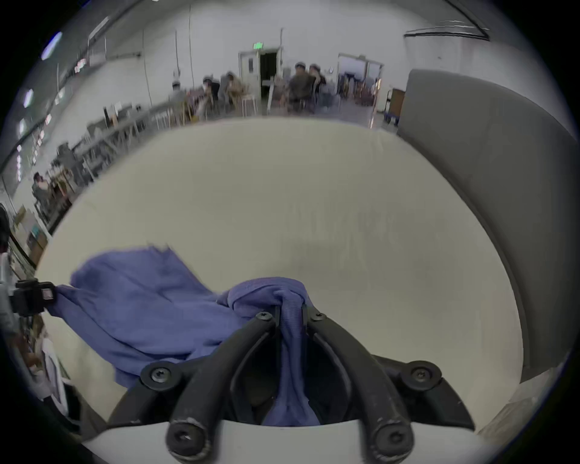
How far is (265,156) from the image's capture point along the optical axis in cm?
53.3

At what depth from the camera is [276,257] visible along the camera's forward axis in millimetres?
280

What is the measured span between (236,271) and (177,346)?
0.490 feet

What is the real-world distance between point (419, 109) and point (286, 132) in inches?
30.64

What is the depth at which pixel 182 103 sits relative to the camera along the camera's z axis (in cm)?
307.1

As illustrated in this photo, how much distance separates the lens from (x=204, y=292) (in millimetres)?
235

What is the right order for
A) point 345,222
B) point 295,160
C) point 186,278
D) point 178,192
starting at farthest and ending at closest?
1. point 295,160
2. point 178,192
3. point 345,222
4. point 186,278

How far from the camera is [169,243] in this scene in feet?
0.961

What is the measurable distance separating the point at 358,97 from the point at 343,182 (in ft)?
24.372

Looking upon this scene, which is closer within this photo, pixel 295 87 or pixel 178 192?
pixel 178 192

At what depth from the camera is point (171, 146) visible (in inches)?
28.06

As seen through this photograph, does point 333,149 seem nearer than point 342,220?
No

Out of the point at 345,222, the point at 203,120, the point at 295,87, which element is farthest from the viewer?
the point at 203,120

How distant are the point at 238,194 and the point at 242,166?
14.3 centimetres

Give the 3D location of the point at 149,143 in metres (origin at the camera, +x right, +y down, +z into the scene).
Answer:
(-1.024, -0.645, 0.862)

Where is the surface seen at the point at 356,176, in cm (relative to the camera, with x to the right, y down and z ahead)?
(19.3, -16.0, 45.8)

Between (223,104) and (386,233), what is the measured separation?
15.992 feet

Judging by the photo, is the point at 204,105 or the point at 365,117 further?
the point at 365,117

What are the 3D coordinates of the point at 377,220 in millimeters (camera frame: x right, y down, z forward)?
(188, -26, 339)

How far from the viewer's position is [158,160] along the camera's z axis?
0.594 metres

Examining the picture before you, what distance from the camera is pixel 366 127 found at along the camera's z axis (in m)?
0.933

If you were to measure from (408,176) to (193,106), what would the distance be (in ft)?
18.216

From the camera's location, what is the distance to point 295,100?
3.348m
